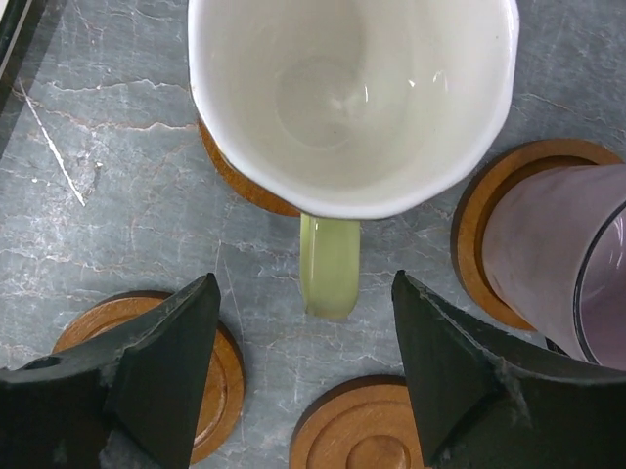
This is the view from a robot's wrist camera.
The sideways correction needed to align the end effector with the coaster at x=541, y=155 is 12.4 centimeters right.
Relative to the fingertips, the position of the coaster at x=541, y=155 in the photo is higher.
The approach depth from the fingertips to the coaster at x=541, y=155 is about 9.2 centimeters.
